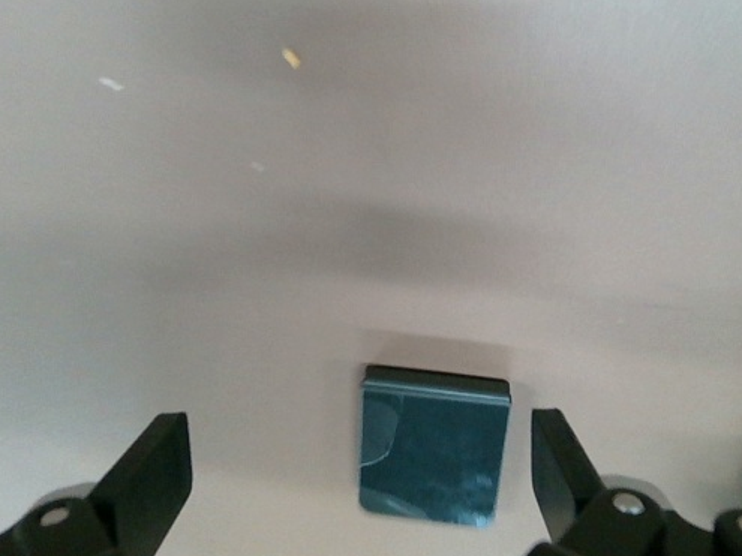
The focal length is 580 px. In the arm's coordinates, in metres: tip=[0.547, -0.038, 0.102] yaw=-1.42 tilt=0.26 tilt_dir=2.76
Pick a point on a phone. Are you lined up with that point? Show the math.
Phone: pixel (433, 447)
Going straight down, the gripper lands at: (403, 267)
Error right in the picture ≈ 0.015 m
Error up in the picture ≈ -0.091 m
Picture right, in the arm's axes = (cos(yaw), sin(yaw)) = (cos(-1.42), sin(-1.42)) = (0.150, -0.989)
Picture up, in the arm's axes = (-sin(yaw), cos(yaw)) = (0.989, 0.150)
Move = error right × picture right + error up × picture up = 0.015 × (0.150, -0.989) + (-0.091) × (0.989, 0.150) = (-0.088, -0.028) m
New position = tip + move = (0.547, -0.038) + (-0.088, -0.028) = (0.459, -0.066) m
Length of the move = √((-0.088)² + (-0.028)²) = 0.092 m
Lined up (within 0.02 m)? 0.092 ≥ 0.02, so no
